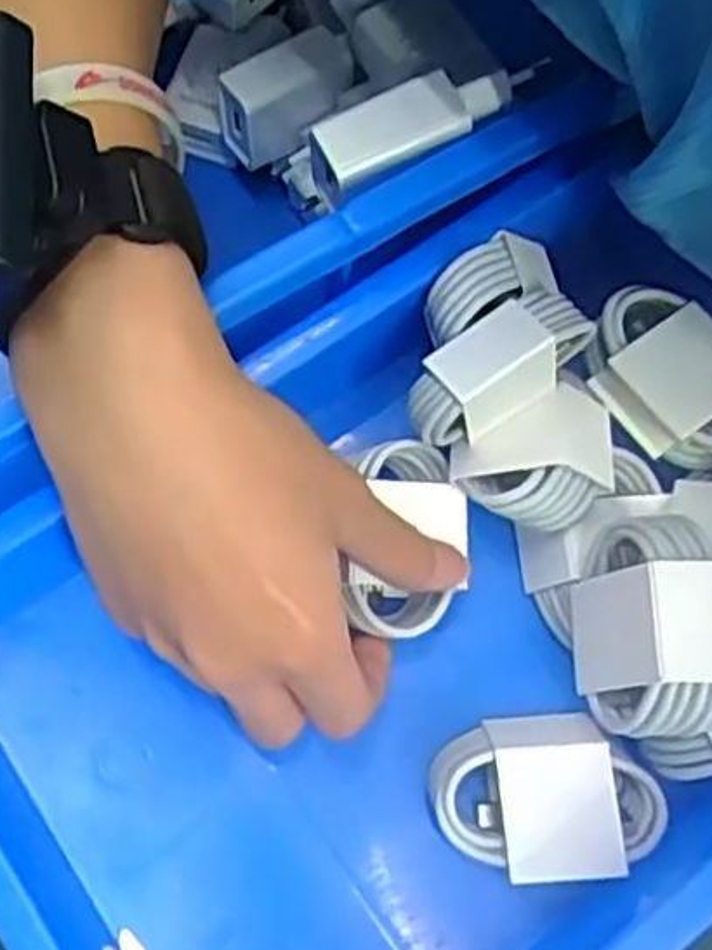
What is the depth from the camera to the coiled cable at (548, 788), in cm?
33.2
